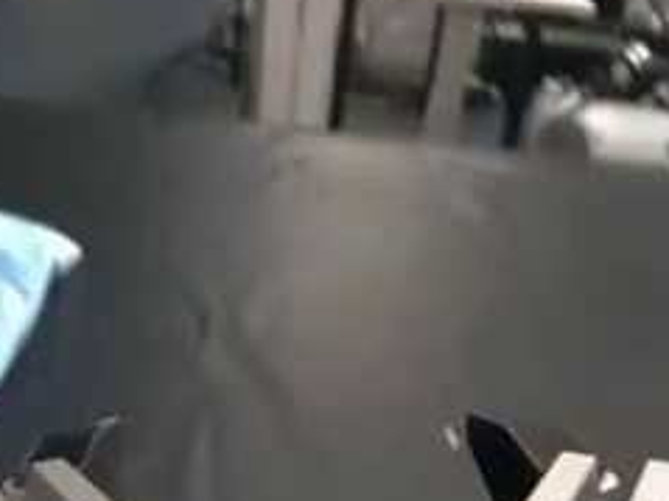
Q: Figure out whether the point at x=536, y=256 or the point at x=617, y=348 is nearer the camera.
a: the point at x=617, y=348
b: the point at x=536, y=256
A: a
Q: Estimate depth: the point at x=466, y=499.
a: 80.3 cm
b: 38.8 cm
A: b
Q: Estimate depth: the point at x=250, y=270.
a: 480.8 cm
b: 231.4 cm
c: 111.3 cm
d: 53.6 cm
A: d
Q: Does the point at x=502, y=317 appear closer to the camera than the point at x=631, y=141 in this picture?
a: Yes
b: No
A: a
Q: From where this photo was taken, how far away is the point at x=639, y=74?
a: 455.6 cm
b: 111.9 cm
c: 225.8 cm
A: c
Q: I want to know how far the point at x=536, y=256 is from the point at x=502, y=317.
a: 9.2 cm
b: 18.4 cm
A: a
